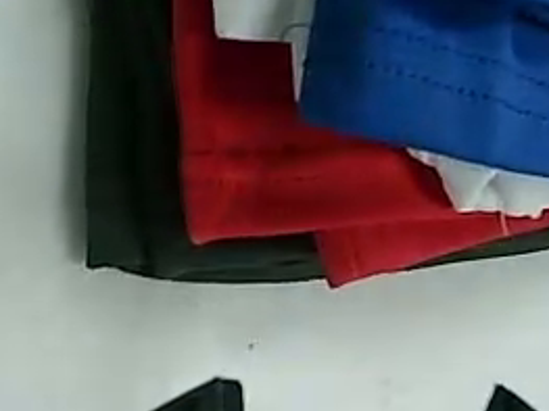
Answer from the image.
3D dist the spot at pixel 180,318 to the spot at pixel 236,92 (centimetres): 5.3
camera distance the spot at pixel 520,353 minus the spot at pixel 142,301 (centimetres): 3.8
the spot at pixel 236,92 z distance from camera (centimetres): 18.2
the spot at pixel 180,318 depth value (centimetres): 20.5
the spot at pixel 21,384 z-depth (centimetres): 18.9
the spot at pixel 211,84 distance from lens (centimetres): 18.1
